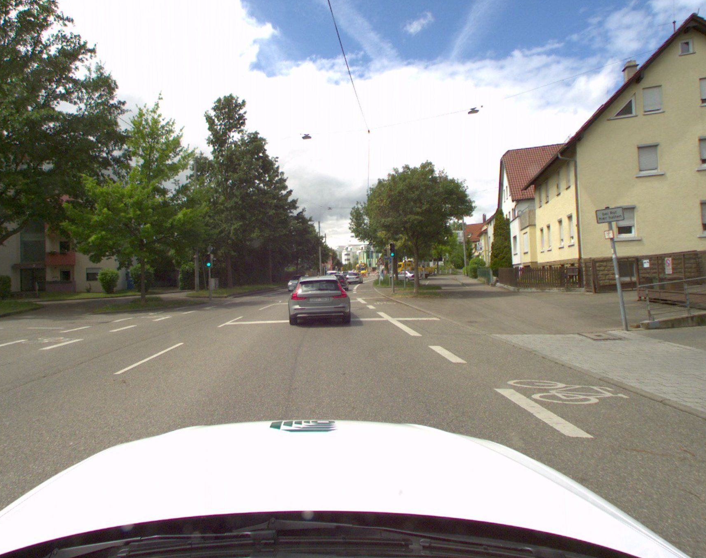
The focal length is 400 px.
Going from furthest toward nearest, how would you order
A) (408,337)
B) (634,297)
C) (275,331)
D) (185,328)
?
(634,297) → (185,328) → (275,331) → (408,337)

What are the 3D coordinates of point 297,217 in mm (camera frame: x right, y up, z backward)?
(-6743, 7203, -46062)

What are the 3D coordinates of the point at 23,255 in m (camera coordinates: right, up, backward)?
(-30.61, 2.09, -32.77)

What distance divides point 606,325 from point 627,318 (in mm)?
1505

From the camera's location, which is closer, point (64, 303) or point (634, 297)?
point (634, 297)

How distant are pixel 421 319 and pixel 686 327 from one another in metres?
6.03

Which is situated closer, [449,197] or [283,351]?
[283,351]

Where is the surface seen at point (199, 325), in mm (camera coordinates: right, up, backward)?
(-5186, -1537, -12748)

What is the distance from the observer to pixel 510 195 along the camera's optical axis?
42.8 meters

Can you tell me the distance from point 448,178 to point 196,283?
28.2 metres

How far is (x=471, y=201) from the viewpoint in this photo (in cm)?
2339

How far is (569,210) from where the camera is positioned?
79.5 feet

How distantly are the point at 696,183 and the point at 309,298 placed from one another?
2060cm

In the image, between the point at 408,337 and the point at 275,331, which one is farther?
the point at 275,331

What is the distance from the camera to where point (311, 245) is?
56.0 metres

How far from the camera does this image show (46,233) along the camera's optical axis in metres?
32.9

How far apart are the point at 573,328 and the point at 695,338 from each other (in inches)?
85.5

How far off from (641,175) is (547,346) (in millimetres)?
17594

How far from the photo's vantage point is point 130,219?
18772 millimetres

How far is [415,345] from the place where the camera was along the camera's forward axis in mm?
8472

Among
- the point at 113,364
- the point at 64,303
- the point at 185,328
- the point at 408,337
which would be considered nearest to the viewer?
the point at 113,364

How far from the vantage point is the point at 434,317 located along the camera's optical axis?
13.4m

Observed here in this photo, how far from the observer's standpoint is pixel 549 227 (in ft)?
94.6
